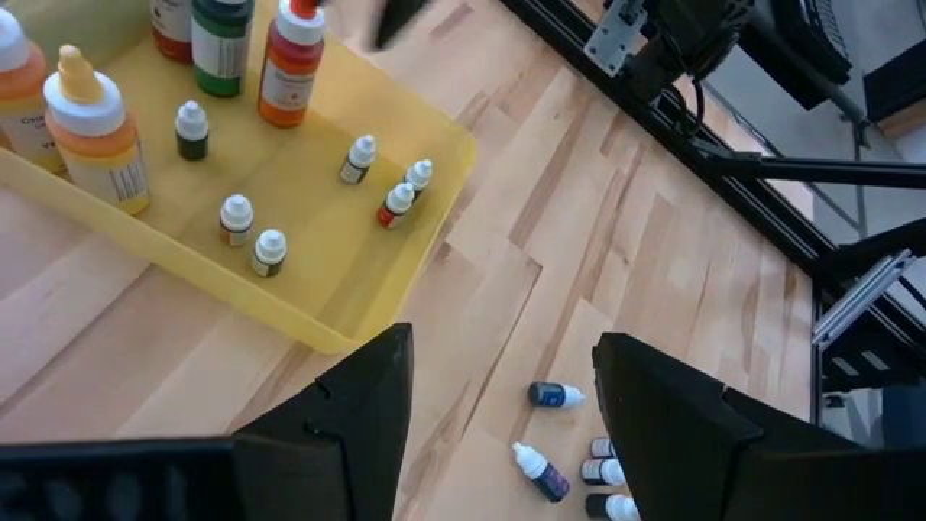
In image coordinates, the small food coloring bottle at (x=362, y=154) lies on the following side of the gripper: left.
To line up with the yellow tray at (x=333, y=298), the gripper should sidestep left.
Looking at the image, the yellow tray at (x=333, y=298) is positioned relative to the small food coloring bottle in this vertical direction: down.
